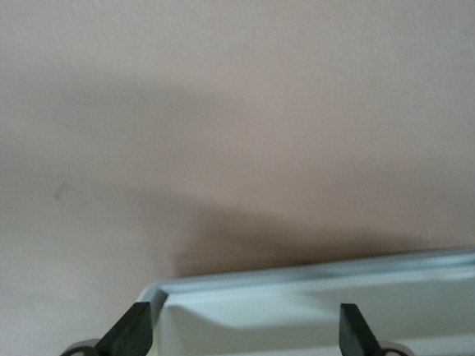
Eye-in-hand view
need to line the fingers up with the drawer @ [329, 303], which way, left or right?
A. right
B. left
A.
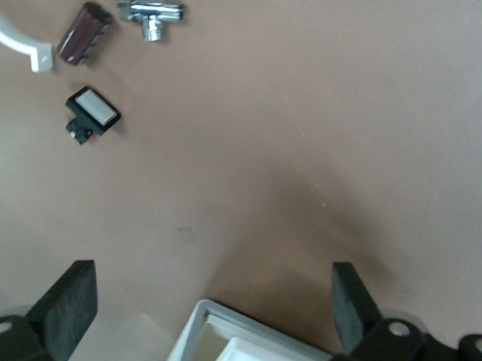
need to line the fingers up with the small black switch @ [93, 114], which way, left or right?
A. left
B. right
A.
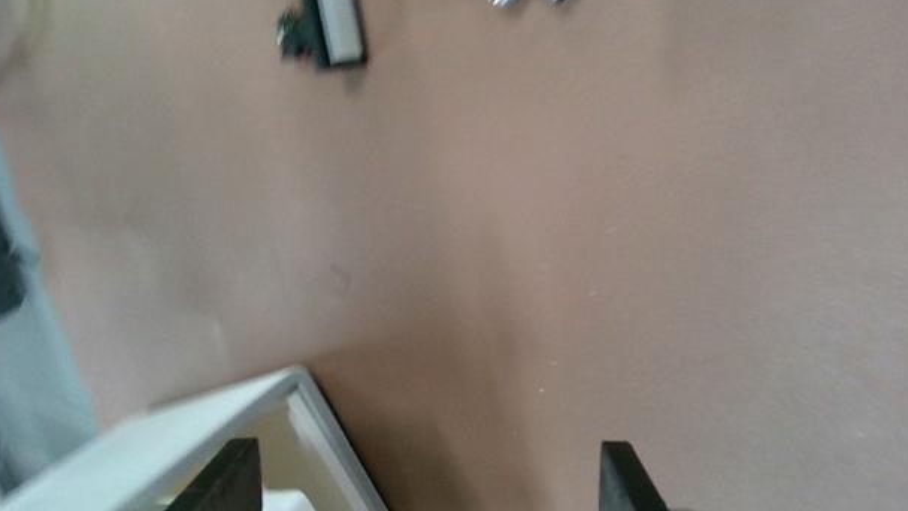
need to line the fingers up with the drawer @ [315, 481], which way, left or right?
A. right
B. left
B.
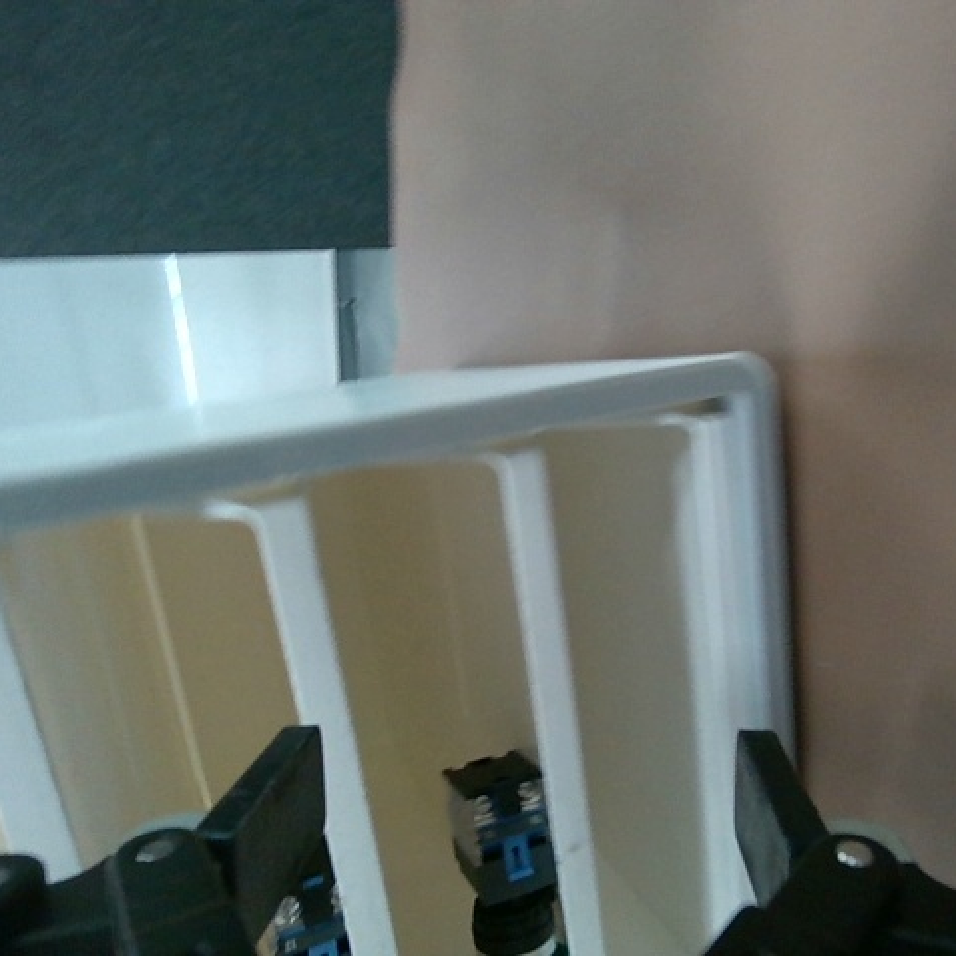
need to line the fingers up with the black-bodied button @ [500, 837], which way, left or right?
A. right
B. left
B.
